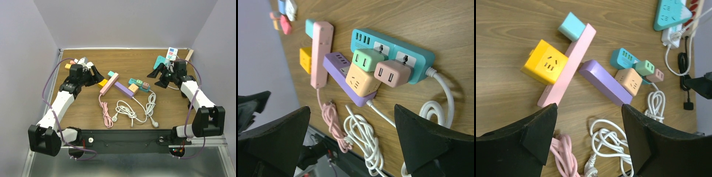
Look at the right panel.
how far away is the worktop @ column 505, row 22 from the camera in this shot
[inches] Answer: Maybe 10.5 in.
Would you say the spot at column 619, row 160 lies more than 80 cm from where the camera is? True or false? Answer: false
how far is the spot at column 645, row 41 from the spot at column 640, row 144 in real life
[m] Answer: Estimated: 0.471 m.
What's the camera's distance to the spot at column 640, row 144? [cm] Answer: Close to 9.4 cm.
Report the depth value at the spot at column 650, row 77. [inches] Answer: 16.2 in or so.
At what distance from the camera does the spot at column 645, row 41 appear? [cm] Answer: Somewhere near 49.3 cm.
